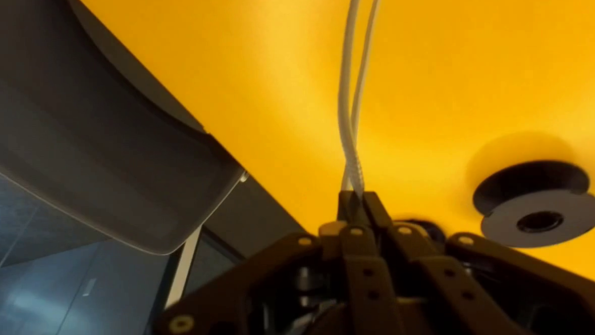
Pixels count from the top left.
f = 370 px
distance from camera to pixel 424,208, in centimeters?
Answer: 72.7cm
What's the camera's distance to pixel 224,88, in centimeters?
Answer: 59.4cm
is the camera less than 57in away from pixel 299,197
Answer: yes
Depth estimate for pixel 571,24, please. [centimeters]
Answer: 43.9cm
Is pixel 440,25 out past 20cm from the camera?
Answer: yes
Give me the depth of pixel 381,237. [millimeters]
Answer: 132mm
